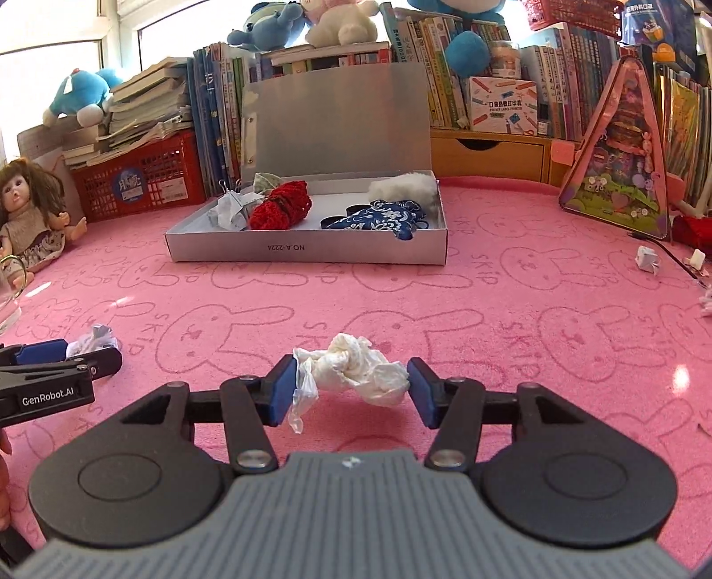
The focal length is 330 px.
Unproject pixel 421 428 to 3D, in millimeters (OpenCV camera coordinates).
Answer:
(35, 74, 155)

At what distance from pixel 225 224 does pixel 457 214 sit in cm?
28.9

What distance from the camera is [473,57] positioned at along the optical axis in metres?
0.417

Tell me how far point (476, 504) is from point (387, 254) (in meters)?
0.257

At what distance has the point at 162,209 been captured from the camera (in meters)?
0.579

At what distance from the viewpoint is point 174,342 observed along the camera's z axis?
0.732 feet

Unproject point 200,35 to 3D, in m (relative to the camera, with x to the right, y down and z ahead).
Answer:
(-0.385, -0.629, 0.603)

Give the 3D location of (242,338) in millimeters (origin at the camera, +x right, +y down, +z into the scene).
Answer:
(-78, 39, 225)

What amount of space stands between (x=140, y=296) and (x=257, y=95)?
1.306 feet

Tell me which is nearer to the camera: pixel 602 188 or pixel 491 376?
pixel 491 376

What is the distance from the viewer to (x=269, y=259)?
12.39 inches

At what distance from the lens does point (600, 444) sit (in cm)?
4.9

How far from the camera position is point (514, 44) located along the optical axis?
0.396m

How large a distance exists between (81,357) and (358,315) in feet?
0.652

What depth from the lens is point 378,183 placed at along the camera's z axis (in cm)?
38.8

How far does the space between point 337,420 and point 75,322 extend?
29.5cm

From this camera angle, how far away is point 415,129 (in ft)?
1.514

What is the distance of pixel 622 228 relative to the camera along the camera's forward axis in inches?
13.52

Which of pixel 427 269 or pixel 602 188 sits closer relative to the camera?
pixel 427 269

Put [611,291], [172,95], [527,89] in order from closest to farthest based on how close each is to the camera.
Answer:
[611,291]
[527,89]
[172,95]

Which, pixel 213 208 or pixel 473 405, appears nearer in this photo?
pixel 473 405

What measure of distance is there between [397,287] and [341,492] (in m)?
0.224

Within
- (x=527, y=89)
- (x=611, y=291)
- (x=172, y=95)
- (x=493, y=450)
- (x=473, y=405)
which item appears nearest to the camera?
(x=473, y=405)
